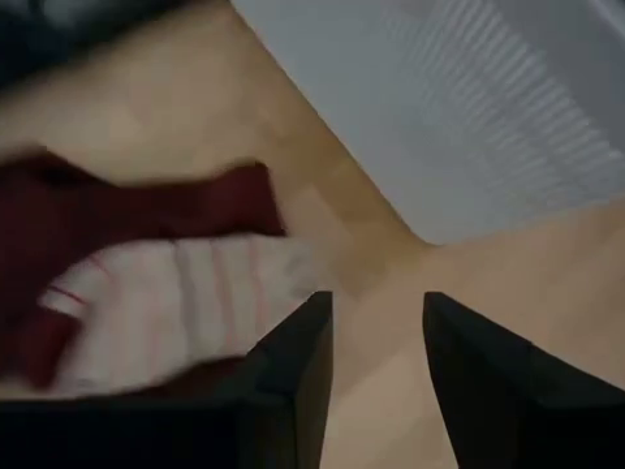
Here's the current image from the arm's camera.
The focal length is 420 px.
1. Point [119, 172] is how far from the camera? Roughly is fine. Reply in plain English.
Maybe 294 millimeters.
2. Point [152, 123] is how far from the camera? Roughly is fine. Reply in plain English.
Maybe 304 millimeters.
3. Point [361, 129] is how far from the camera? Roughly is fine. Reply in plain English.
Maybe 261 millimeters.
4. Point [218, 73] is how far from the camera? Roughly is fine. Reply in plain English.
Maybe 316 millimeters.
5. Point [248, 99] is how far from the camera? Roughly is fine. Reply in plain English.
Maybe 312 millimeters.
6. Point [343, 133] is how far from the camera? Roughly is fine. Reply in plain English.
Maybe 291 millimeters.
7. What depth would a depth sensor at the camera report for point [205, 254]? Roughly is fine. Reply in plain English.
That's 257 millimeters.
